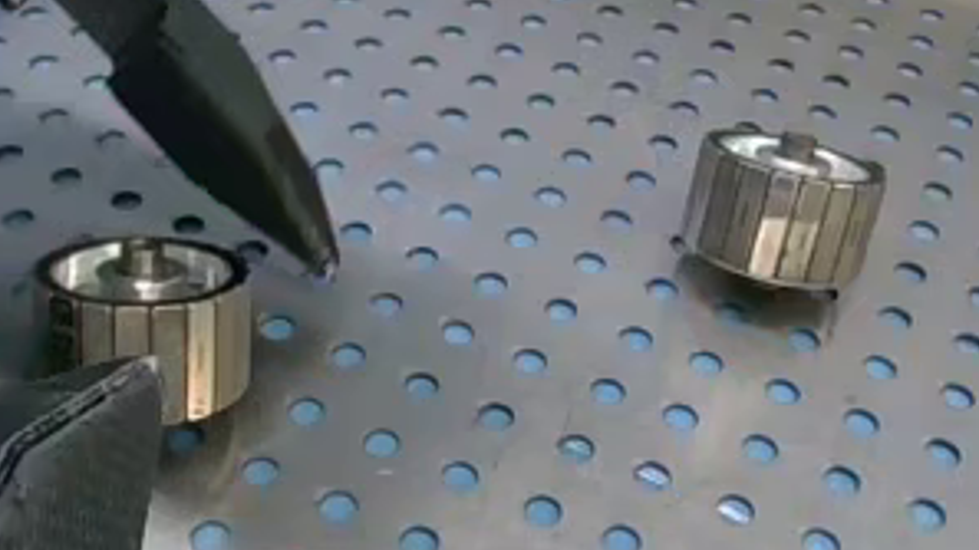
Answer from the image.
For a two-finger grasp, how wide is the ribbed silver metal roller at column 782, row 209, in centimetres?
The ribbed silver metal roller at column 782, row 209: about 3.5 cm.
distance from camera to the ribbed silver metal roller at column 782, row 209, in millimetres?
That's 239 mm.
